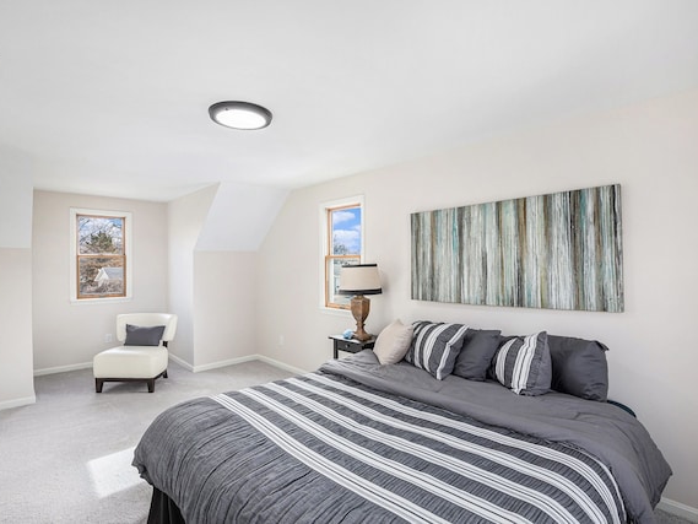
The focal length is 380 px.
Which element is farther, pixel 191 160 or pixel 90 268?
pixel 90 268

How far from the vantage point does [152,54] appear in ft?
6.04

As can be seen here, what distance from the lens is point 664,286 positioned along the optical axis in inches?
89.6

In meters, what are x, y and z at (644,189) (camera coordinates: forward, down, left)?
(2.35, -0.45, -1.85)

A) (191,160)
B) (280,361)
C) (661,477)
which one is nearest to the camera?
(661,477)

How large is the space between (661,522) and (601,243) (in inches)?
65.0

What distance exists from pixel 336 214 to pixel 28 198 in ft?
10.3

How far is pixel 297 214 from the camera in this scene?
16.6 ft

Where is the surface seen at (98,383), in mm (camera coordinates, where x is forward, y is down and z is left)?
(4335, 1372, 2825)

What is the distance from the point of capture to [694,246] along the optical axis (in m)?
2.18

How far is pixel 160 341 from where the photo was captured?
475cm

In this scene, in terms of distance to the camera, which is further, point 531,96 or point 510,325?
point 510,325

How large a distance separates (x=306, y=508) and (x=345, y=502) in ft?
0.45

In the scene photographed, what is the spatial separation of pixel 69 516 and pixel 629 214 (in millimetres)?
3878

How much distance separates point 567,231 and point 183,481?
2720mm

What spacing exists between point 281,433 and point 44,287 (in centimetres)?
498

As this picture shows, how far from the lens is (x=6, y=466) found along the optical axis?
9.16ft

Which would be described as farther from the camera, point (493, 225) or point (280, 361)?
point (280, 361)

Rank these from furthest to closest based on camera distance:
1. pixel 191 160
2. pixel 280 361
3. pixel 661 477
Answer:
pixel 280 361
pixel 191 160
pixel 661 477

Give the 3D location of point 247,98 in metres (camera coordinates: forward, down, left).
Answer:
(2.34, -1.00, 0.62)

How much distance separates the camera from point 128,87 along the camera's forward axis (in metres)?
2.18

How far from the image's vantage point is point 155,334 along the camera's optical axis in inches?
185

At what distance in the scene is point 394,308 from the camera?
3.85 m
